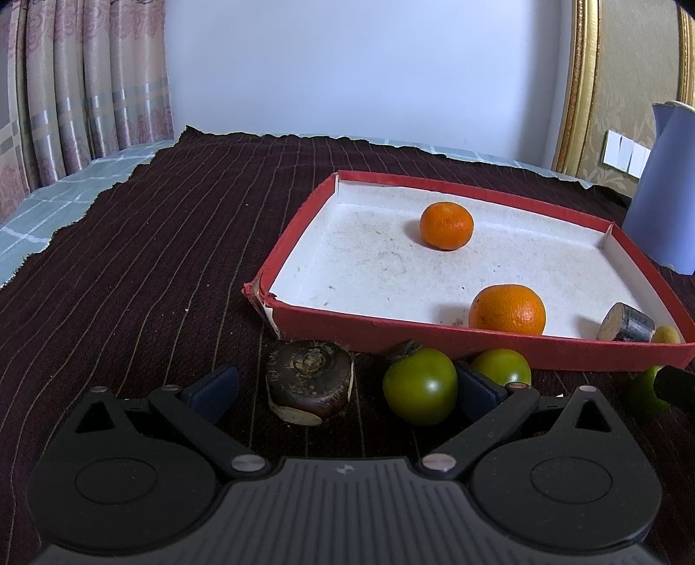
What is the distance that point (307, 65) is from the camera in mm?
748

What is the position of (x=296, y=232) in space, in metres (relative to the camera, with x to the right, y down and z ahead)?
(-0.032, -0.038, 0.214)

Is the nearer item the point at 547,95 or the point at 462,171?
the point at 462,171

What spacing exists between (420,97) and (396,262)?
713 millimetres

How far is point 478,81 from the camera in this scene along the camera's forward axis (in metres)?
0.660

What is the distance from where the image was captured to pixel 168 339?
16.6 centimetres

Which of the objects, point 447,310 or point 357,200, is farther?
point 357,200

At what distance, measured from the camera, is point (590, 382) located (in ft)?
0.492

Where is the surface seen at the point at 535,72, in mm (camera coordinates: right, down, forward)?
(491, -558, 588)

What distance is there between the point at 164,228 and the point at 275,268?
166 mm

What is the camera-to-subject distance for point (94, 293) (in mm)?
193

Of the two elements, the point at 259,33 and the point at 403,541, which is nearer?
the point at 403,541

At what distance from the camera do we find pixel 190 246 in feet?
0.809

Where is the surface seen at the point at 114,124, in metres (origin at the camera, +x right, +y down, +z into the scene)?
(-0.695, -0.496, 0.703)

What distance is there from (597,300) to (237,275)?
28.3cm

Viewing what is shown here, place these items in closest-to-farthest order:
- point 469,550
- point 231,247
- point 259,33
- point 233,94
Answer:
1. point 469,550
2. point 231,247
3. point 259,33
4. point 233,94

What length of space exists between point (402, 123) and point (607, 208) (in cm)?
57.3

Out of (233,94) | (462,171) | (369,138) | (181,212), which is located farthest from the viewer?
(233,94)

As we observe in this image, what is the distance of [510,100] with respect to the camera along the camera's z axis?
0.661 meters

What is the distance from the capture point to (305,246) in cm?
22.6

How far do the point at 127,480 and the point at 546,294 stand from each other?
0.261 meters

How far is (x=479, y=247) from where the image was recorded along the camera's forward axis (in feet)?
0.858

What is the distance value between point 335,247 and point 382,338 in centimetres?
11.6
